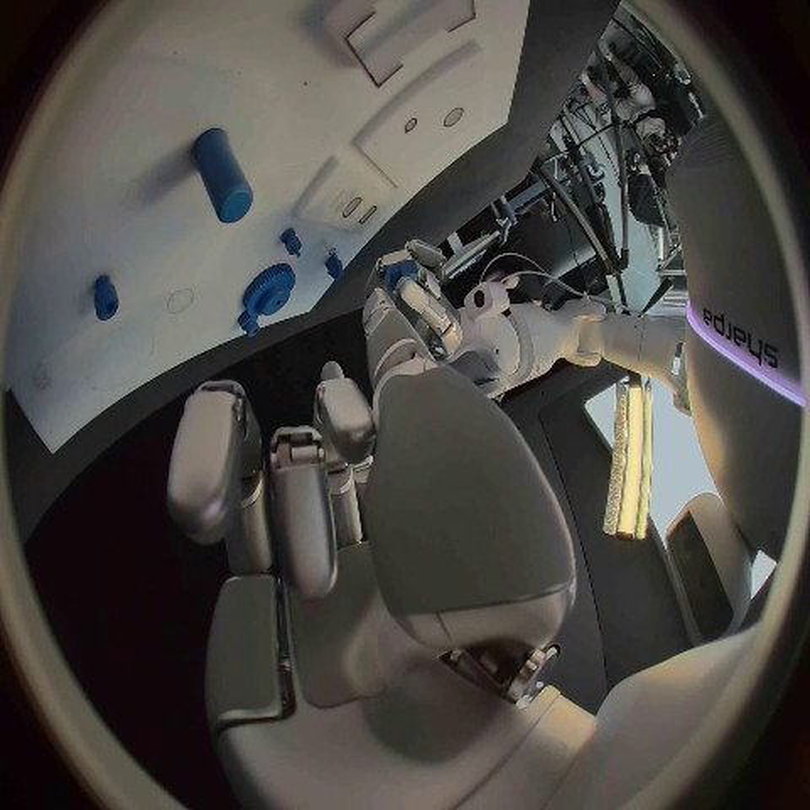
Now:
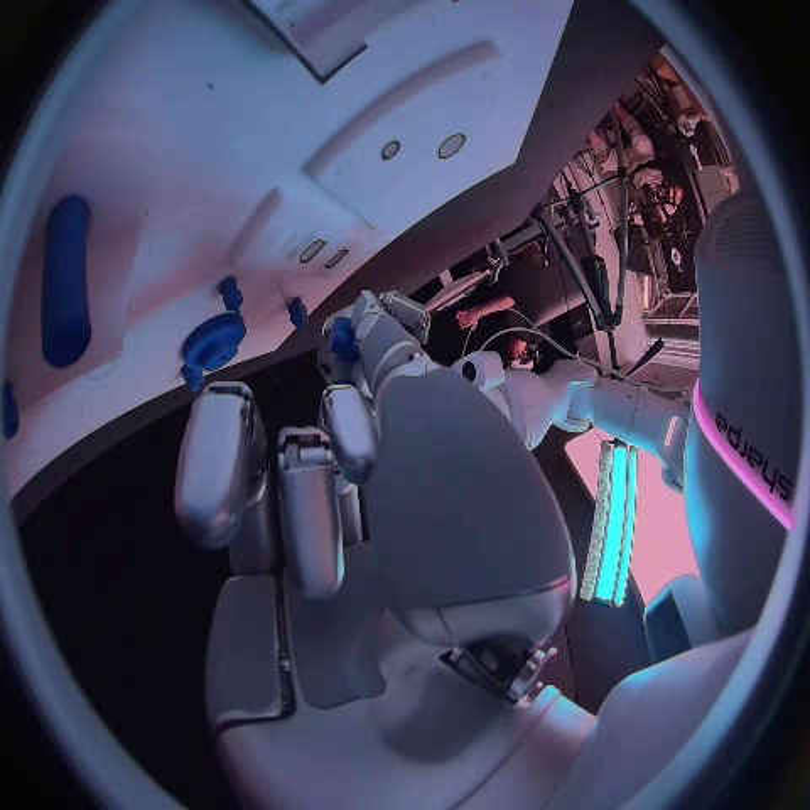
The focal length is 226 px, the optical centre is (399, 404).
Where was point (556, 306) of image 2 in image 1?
[565, 261]
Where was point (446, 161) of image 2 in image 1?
[450, 128]
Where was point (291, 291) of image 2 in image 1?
[332, 243]
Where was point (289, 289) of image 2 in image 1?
[331, 242]
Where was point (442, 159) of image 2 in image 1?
[447, 127]
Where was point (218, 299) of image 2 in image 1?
[280, 247]
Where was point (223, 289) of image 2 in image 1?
[285, 238]
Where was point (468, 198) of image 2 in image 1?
[470, 158]
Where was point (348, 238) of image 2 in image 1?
[378, 196]
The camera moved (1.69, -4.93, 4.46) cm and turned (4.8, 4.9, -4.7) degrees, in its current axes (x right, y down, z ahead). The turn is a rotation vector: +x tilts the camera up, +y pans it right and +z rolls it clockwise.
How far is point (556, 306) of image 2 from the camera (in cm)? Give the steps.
Same point in image 1: (565, 261)
Lens distortion: too large to triangulate
Estimated depth ≈ 118.2 cm
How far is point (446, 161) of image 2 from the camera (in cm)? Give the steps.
Same point in image 1: (450, 128)
Lens distortion: too large to triangulate
Estimated depth ≈ 13.3 cm
